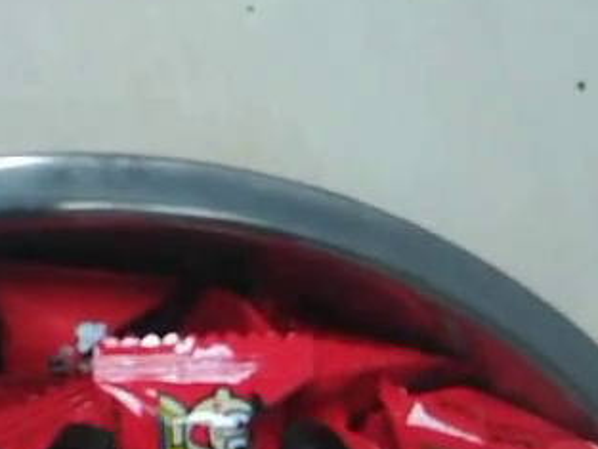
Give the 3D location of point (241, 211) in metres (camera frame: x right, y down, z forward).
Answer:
(-0.008, -0.002, 0.125)

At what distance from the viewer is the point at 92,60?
0.508 ft

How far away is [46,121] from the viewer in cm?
15.2

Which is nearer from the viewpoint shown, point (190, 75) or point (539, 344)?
point (539, 344)

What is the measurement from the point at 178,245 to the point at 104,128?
35 millimetres

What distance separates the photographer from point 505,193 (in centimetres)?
17.9

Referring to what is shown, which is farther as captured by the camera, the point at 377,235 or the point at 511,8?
the point at 511,8

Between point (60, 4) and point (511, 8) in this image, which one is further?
point (511, 8)

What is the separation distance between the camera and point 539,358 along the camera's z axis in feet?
0.46

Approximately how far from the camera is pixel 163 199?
0.12 meters

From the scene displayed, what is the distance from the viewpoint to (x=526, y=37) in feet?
0.59

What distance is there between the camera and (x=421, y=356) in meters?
0.15

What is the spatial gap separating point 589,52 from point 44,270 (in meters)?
0.11

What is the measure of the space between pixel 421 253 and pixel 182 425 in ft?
0.13

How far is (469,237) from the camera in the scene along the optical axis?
17.7cm

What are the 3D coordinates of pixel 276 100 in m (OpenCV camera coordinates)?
(-0.004, -0.022, 0.165)

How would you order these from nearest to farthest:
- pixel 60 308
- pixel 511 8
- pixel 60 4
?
1. pixel 60 308
2. pixel 60 4
3. pixel 511 8

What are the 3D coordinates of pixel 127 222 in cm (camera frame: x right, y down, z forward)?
(-2.3, 0.0, 12.4)

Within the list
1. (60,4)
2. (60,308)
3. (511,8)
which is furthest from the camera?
(511,8)

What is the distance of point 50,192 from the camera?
0.12m

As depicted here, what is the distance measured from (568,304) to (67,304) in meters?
0.10

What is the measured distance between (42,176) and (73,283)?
21 millimetres

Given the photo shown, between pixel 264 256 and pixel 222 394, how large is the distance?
0.066 feet
